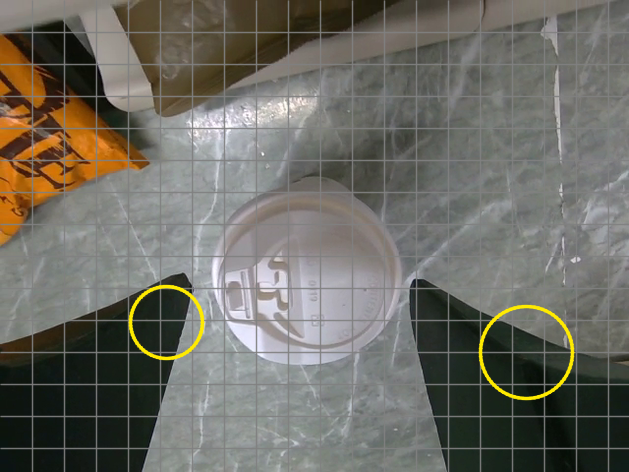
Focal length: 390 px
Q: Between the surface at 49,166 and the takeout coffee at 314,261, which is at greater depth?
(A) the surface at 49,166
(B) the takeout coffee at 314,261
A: (A)
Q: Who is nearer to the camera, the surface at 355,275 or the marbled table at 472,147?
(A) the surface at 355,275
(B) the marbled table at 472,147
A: (A)
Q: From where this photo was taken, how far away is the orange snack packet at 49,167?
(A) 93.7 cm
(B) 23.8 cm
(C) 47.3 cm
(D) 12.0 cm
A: (B)
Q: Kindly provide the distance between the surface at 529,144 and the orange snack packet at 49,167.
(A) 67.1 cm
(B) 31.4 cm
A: (B)
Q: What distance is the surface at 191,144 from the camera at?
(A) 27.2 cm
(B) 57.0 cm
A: (A)
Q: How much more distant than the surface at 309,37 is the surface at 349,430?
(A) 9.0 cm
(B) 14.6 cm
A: (B)
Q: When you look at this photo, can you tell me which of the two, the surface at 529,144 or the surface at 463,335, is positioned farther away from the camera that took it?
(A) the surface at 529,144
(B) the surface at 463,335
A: (A)
